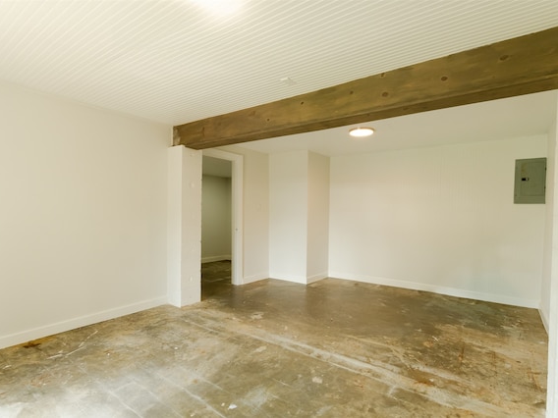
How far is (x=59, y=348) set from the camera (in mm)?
2845

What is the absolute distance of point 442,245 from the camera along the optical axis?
15.4 feet

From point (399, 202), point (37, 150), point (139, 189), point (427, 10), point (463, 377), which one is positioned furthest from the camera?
point (399, 202)

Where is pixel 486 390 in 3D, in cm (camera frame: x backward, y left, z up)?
(-213, -157, -137)

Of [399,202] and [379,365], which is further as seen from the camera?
[399,202]

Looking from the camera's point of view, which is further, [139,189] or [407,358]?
[139,189]

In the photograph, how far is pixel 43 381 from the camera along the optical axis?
233cm

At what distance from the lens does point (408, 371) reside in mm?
2391

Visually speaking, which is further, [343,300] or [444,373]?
[343,300]

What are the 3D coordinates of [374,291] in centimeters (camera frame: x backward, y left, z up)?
(-480, -161, -139)

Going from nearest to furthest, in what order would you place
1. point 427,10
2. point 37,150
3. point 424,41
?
point 427,10
point 424,41
point 37,150

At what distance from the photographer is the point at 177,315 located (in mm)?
3726

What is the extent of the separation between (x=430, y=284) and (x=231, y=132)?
4021mm

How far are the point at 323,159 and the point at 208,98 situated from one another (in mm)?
3154

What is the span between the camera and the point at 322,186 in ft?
18.8

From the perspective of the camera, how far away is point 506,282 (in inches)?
163

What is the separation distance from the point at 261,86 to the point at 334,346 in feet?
8.51

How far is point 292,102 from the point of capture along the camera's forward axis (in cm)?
289

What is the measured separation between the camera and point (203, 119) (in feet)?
12.3

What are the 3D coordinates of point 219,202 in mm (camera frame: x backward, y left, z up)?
(-7956, 1594, 173)

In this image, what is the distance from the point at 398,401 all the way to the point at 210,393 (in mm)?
1347

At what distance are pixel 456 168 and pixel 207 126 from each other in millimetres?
3856

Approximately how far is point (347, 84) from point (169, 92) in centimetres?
172
